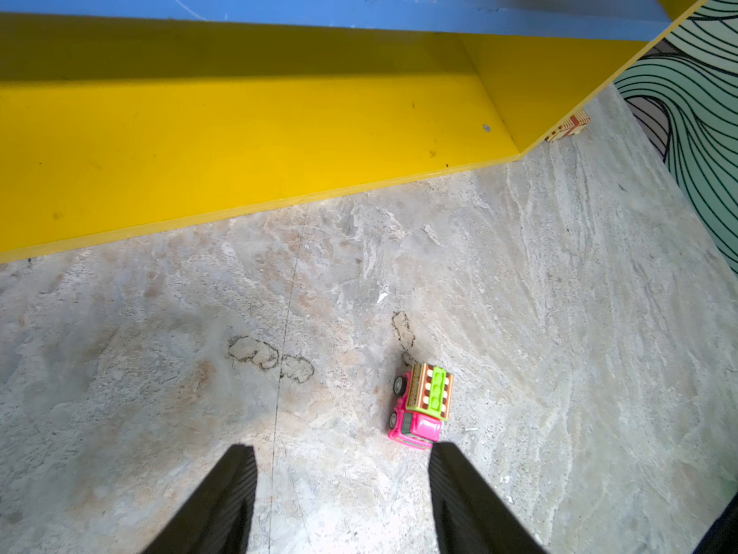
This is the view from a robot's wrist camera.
The Euclidean distance from the pink truck at (x=422, y=408) to pixel (x=305, y=236) measures 141mm.
The offset in depth of pixel (x=695, y=157) relative to the pink truck at (x=422, y=408) is 328mm.
The range from the camera to pixel (x=305, y=236) is 238mm.
Pixel (x=493, y=116) has a depth from the camera of 359mm.
Of pixel (x=541, y=179) and pixel (x=255, y=444), the one farther from the camera is pixel (x=541, y=179).
As the crow flies, pixel (x=40, y=426) to pixel (x=541, y=179) is 469mm.
Checking pixel (x=40, y=426) against pixel (x=616, y=419), the one with less depth is pixel (x=40, y=426).
Pixel (x=255, y=444) and pixel (x=616, y=419) sit about 320mm from each other.
